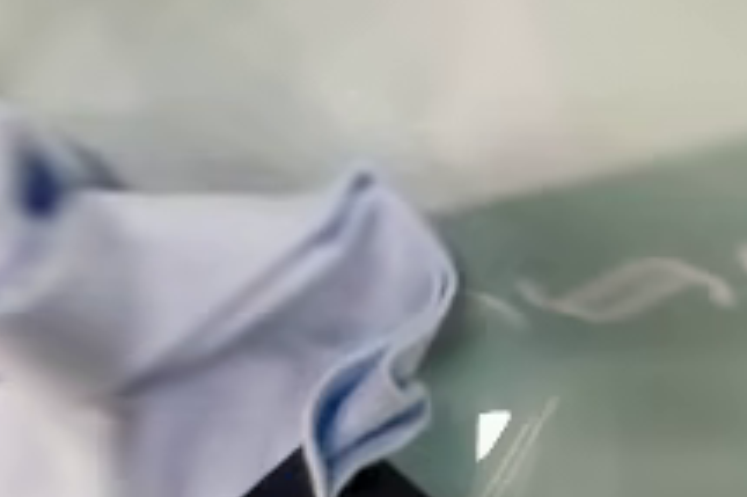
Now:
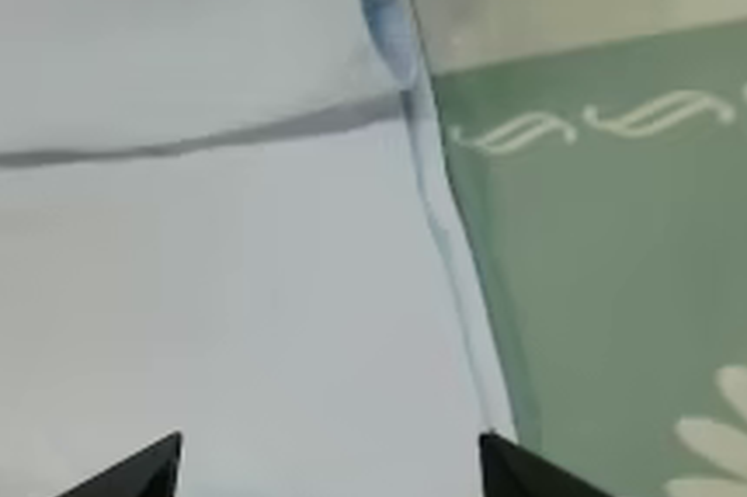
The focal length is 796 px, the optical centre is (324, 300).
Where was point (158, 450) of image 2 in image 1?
on the gripper
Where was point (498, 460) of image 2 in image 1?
on the gripper
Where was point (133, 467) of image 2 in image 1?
on the gripper
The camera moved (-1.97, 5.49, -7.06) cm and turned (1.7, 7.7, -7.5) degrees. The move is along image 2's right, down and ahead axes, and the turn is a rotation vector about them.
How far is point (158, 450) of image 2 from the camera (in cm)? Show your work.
In image 1: it moves with the camera, so can't triangulate
Depth ~ 18.0 cm
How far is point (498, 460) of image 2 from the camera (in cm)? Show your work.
In image 1: it moves with the camera, so can't triangulate
Depth ~ 18.0 cm
